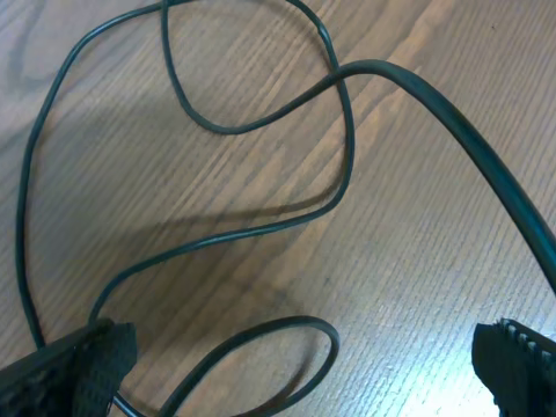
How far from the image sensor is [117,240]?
24.6cm

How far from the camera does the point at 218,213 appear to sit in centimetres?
24.4

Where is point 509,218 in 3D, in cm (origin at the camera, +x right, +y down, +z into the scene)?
(14.4, 0.6, 22.3)

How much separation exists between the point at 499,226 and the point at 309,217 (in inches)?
4.65

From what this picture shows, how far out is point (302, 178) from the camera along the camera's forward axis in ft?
0.802

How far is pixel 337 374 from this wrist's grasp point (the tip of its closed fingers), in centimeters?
13.4

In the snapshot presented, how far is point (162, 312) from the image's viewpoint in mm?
231

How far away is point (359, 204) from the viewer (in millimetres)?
236

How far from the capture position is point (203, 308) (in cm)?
22.9

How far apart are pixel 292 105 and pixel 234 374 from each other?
17.4cm

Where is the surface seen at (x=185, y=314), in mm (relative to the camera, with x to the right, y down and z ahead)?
(-55, 63, 229)

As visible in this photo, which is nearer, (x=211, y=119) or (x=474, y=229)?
(x=474, y=229)

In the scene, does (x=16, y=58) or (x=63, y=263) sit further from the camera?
(x=16, y=58)

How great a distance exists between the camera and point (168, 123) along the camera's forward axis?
0.265 meters

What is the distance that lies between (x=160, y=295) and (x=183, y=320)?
21mm

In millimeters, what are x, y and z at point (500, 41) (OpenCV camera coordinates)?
(160, -120, 256)

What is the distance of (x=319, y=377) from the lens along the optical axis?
0.211 m

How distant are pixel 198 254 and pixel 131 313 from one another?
5.2 centimetres

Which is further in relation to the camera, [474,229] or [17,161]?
[17,161]

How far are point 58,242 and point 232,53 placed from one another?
0.568 feet

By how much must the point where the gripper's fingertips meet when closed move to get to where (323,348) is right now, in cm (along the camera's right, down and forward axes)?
(2.0, 4.7, 12.1)

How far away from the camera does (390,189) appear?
23.6 centimetres

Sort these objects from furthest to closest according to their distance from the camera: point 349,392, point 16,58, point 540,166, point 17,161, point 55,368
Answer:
point 16,58, point 17,161, point 540,166, point 349,392, point 55,368

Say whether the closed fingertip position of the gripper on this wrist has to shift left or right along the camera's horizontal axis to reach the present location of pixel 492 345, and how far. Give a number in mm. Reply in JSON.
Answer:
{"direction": "right", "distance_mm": 45}

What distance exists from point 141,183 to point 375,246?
15.7 cm

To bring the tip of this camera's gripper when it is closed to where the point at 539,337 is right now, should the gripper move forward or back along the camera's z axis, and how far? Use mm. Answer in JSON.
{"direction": "back", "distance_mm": 17}

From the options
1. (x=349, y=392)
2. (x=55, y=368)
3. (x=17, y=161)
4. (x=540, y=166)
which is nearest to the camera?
(x=55, y=368)
